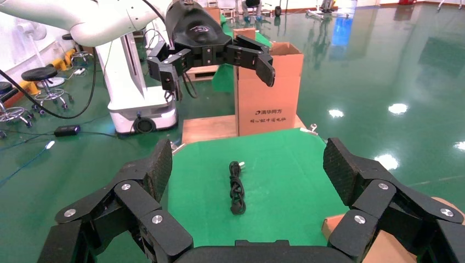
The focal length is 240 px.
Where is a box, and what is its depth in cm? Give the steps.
Location: (265, 103)
Opposite edges: (234, 89), (298, 88)
Span in pixels = sqrt((298 - 234)**2 + (89 - 88)**2) = 64 px
Physical span ~ 41.5 cm
Depth = focal length * physical span / span in pixels = 240 * 41.5 / 64 = 155.6 cm
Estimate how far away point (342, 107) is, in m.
2.135
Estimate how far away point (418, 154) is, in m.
1.597
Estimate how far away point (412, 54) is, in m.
3.236
